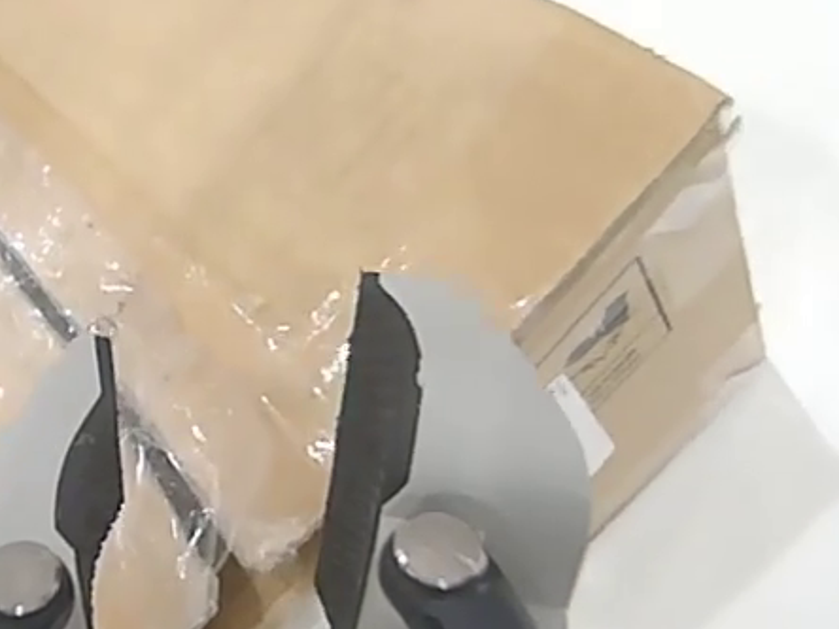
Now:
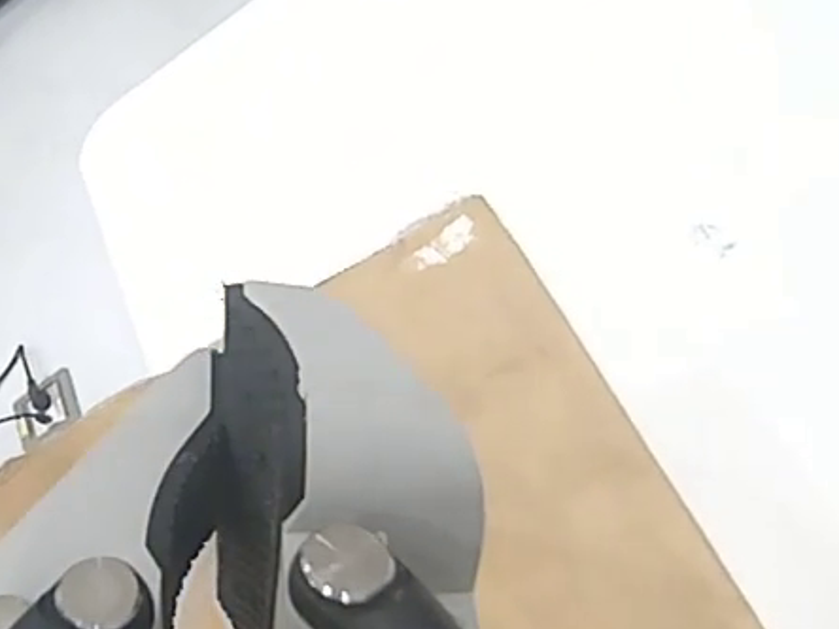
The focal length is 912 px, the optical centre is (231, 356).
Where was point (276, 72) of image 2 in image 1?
out of view
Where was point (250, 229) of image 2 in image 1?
out of view
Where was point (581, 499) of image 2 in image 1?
out of view
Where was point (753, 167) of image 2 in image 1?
out of view
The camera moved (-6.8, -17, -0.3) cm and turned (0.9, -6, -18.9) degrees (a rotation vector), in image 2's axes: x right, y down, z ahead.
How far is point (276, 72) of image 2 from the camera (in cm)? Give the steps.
In image 1: out of view, so can't triangulate
Depth by eye ≈ 67.0 cm
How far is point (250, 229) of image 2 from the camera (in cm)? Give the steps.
In image 1: out of view, so can't triangulate
Depth by eye ≈ 61.3 cm
